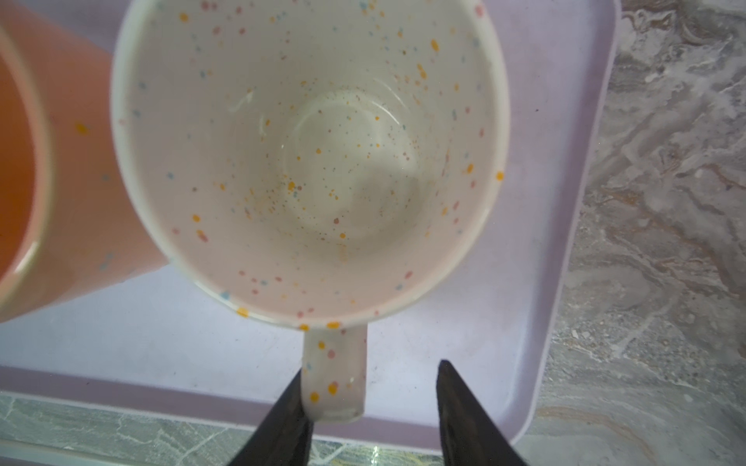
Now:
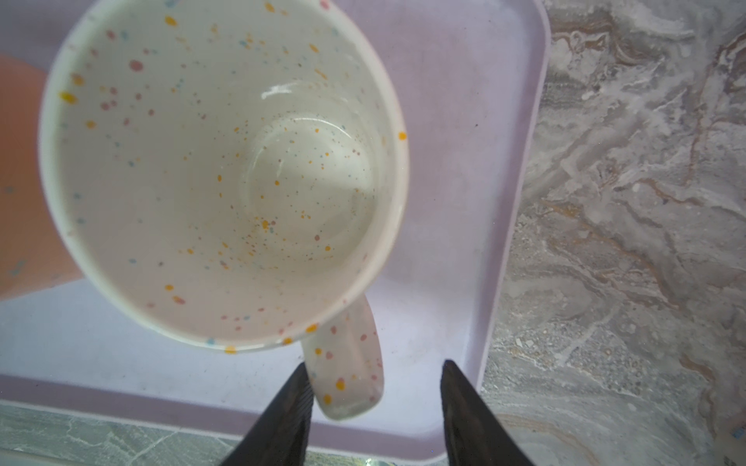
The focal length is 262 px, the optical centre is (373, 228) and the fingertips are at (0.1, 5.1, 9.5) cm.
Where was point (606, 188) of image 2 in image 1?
[668, 174]
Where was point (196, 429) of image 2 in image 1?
[247, 425]
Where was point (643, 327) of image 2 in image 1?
[702, 317]
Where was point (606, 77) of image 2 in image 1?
[671, 58]
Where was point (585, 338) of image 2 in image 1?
[642, 329]
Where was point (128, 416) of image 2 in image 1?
[178, 413]
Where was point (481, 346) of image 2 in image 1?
[541, 340]
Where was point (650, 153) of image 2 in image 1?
[714, 138]
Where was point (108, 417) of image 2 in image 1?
[158, 414]
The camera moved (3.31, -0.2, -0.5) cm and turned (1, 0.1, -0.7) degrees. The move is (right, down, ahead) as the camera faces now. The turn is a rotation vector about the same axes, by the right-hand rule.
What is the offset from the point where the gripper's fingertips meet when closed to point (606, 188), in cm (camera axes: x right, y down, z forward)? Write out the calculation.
Match in image 1: (668, 174)
Lens distortion: small
With the camera's turn undone = (668, 174) rotated by (-1, -0.1, 0.7) degrees = (667, 182)
Parallax in x = 667 - 606 = 61 px
Pixels from centre = 667 - 373 = 294 px
Depth = (focal length * move right - pixels from centre * move ahead) / parallax = (262 * 3.31 - 294 * (-0.5)) / 61 = (867.22 - (-147)) / 61 = 1014.22 / 61 = 16.6 cm
Right of the camera = (x - centre x) * depth / focal length = (606 - 373) * 16.6 / 262 = 14.8 cm
Down from the camera = (y - centre y) * depth / focal length = (188 - 228) * 16.6 / 262 = -2.5 cm
From the fingertips = (right, down, depth) - fingertips = (14.8, -2.5, 16.6) - (0.1, 5.1, 9.5) = (14.7, -7.6, 7.1) cm
Between the fingers? no
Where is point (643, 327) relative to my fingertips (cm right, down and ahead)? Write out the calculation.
Match in image 1: (702, 317)
Lens distortion: small
With the camera's turn undone = (702, 317) rotated by (-1, -0.1, 0.7) degrees = (702, 326)
Parallax in x = 702 - 643 = 59 px
Pixels from centre = 702 - 373 = 329 px
Depth = (focal length * move right - pixels from centre * move ahead) / parallax = (262 * 3.31 - 329 * (-0.5)) / 59 = (867.22 - (-164.5)) / 59 = 1031.72 / 59 = 17.5 cm
Right of the camera: about 18.1 cm
Down from the camera: about 6.2 cm
From the fingertips = (right, down, depth) - fingertips = (18.1, 6.2, 17.5) - (0.1, 5.1, 9.5) = (18.0, 1.1, 8.0) cm
Between the fingers? no
